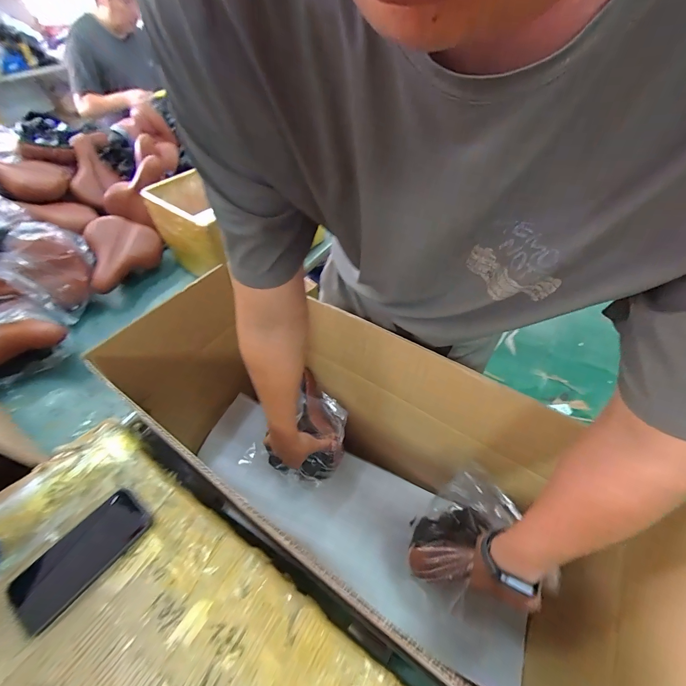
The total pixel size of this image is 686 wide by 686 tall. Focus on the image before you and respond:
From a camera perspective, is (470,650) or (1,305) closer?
(470,650)

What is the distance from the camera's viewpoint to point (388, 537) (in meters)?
0.709

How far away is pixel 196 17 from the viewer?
0.197 meters

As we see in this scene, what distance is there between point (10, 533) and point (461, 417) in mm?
700

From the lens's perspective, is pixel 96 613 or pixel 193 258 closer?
pixel 96 613

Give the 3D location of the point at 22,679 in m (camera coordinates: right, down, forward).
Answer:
(-0.373, 0.392, 0.374)

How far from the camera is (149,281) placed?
37.52 inches

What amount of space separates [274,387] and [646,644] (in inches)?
20.55

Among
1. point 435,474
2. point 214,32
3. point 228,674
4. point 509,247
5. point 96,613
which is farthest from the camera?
point 435,474

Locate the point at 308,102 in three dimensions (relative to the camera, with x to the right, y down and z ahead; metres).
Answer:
(-0.024, -0.166, 0.222)

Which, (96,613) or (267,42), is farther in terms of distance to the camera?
(96,613)

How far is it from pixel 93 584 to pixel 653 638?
2.232ft

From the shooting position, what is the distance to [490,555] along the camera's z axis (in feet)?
1.402

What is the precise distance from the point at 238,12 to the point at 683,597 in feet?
2.129

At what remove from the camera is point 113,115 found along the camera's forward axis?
1.498 meters

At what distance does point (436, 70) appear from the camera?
0.167 meters

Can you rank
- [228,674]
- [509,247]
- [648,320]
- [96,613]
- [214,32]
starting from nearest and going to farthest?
[214,32] → [648,320] → [509,247] → [228,674] → [96,613]

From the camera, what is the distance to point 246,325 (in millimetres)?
418

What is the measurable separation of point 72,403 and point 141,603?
1.606 ft

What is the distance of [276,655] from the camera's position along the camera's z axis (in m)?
0.378

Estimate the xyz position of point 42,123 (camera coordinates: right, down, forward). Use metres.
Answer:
(-1.057, -0.773, 1.128)

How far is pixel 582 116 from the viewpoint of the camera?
6.76 inches

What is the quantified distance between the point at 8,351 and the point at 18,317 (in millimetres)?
81
